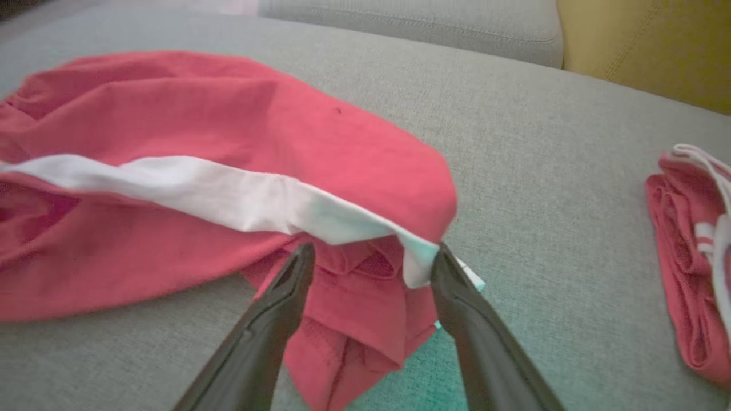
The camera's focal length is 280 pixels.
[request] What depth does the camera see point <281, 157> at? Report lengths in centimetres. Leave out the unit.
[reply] 12.1
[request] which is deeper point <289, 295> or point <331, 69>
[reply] point <331, 69>
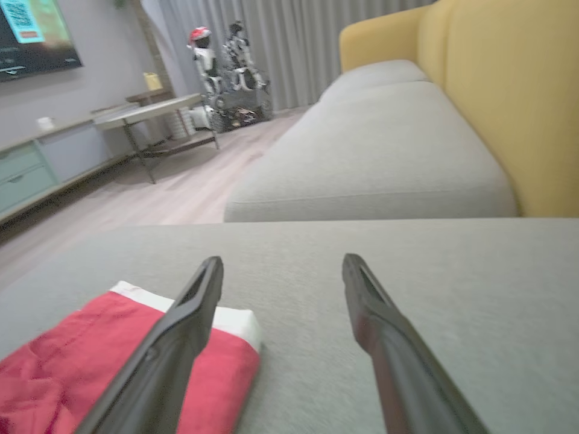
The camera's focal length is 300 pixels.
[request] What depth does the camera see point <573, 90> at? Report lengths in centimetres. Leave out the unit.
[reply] 38.9
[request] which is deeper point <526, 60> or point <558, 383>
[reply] point <526, 60>
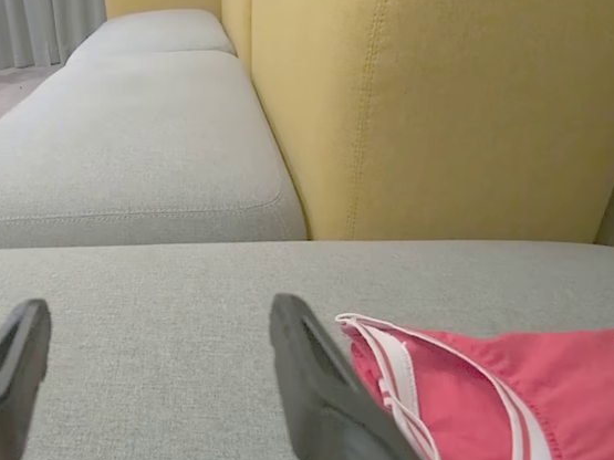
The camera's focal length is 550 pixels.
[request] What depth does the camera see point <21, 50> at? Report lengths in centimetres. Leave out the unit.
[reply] 346.1
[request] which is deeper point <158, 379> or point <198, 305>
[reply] point <198, 305>
